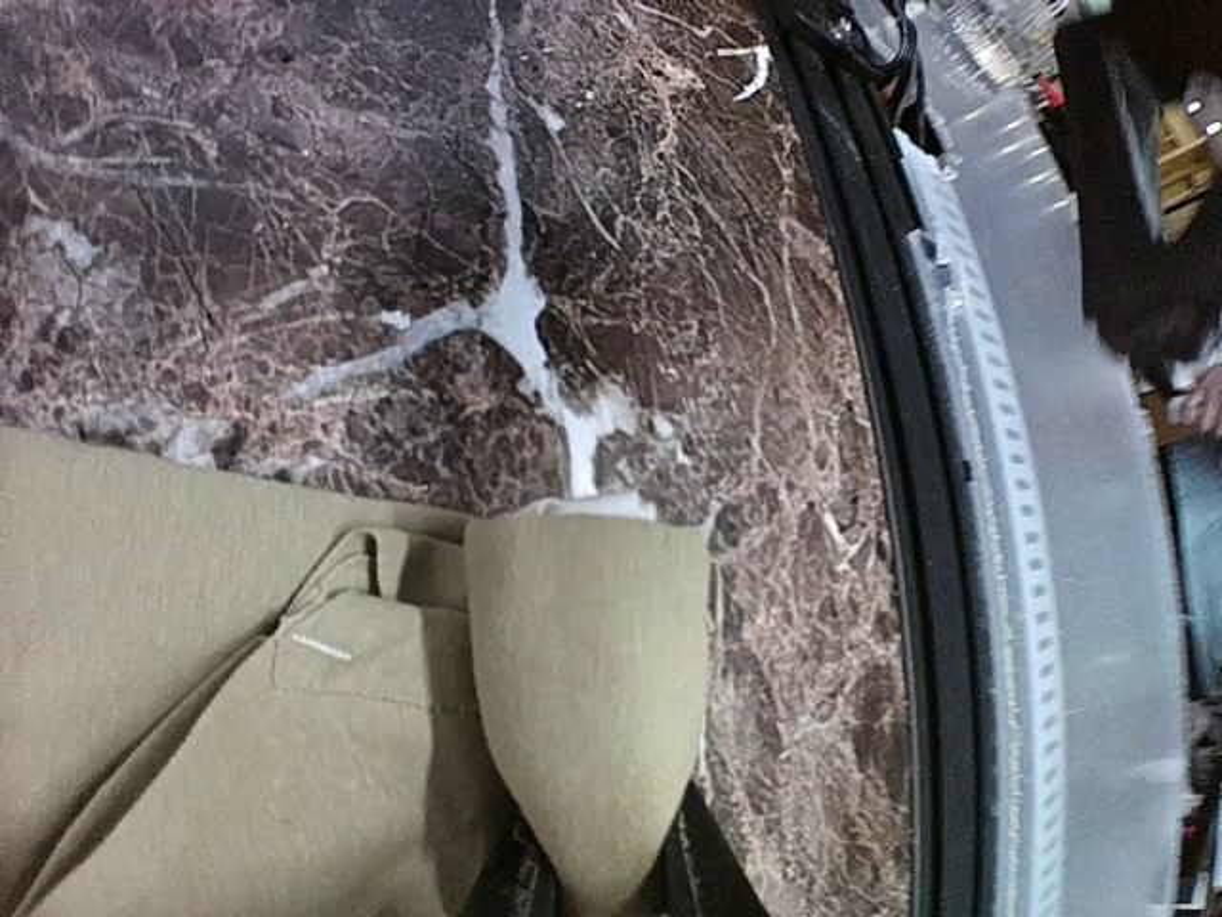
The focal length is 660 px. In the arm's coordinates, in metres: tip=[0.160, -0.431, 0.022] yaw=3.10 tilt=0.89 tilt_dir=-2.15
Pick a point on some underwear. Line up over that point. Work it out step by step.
Underwear: pixel (575, 669)
Going straight down, the gripper lands at: (572, 795)
Offset right in the picture ≈ -0.017 m
Offset up in the picture ≈ 0.023 m
Picture right, in the arm's axes = (cos(yaw), sin(yaw)) = (cos(3.10), sin(3.10)) = (-0.999, 0.042)
Picture up, in the arm's axes = (-sin(yaw), cos(yaw)) = (-0.042, -0.999)
Move = offset right · picture right + offset up · picture up = -0.017 · (-0.999, 0.042) + 0.023 · (-0.042, -0.999) = (0.016, -0.024) m
Goal = tip + move = (0.160, -0.431) + (0.016, -0.024) = (0.176, -0.455) m
Distance to move = √(0.016² + (-0.024)²) = 0.029 m
Lined up already (within 0.02 m)? 0.029 ≥ 0.02, so no
